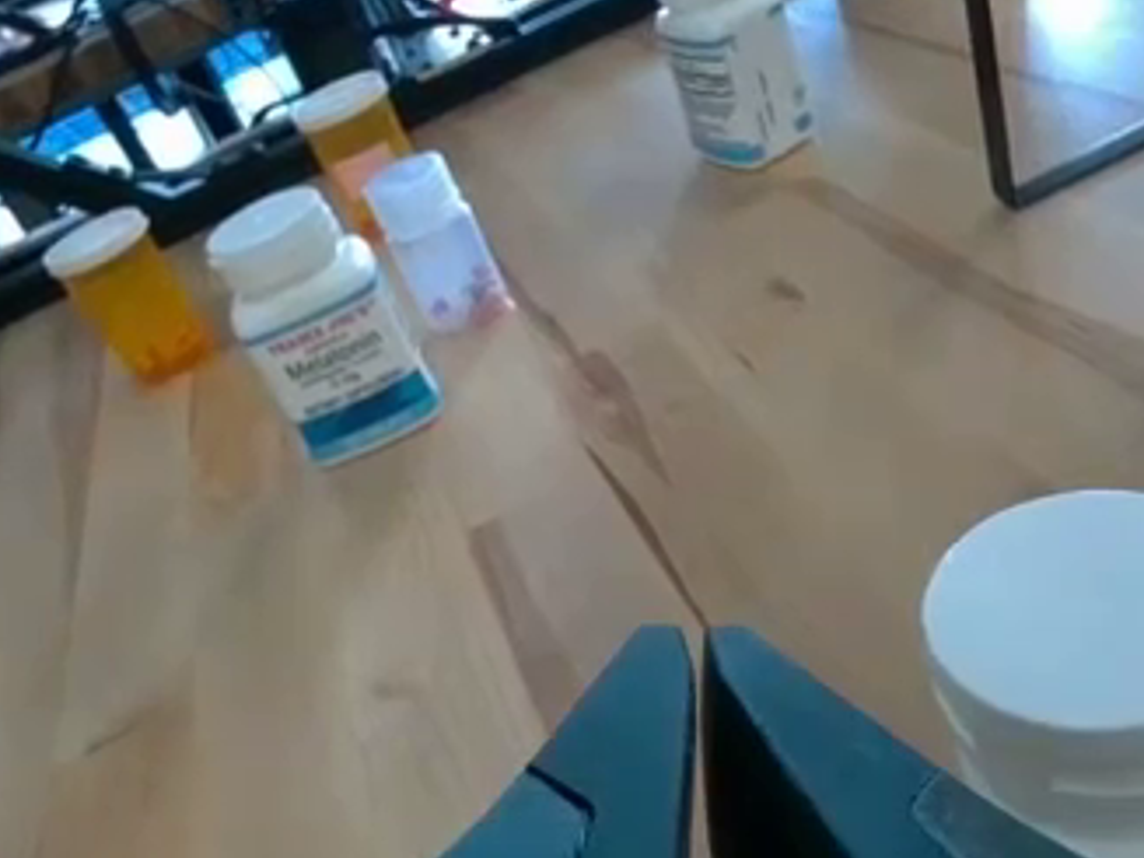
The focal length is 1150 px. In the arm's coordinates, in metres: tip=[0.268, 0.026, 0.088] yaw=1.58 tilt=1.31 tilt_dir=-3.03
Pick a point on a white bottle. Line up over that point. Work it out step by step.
White bottle: pixel (1121, 712)
Spot straight below the gripper: below the picture
Offset right in the picture ≈ 0.036 m
Offset up in the picture ≈ 0.005 m
Picture right, in the arm's axes = (cos(yaw), sin(yaw)) = (cos(1.58), sin(1.58)) = (-0.009, 1.000)
Picture up, in the arm's axes = (-sin(yaw), cos(yaw)) = (-1.000, -0.009)
Move = offset right · picture right + offset up · picture up = 0.036 · (-0.009, 1.000) + 0.005 · (-1.000, -0.009) = (-0.005, 0.036) m
Goal = tip + move = (0.268, 0.026) + (-0.005, 0.036) = (0.263, 0.062) m
Length of the move = √((-0.005)² + 0.036²) = 0.036 m
Lined up already (within 0.02 m)? 0.036 ≥ 0.02, so no
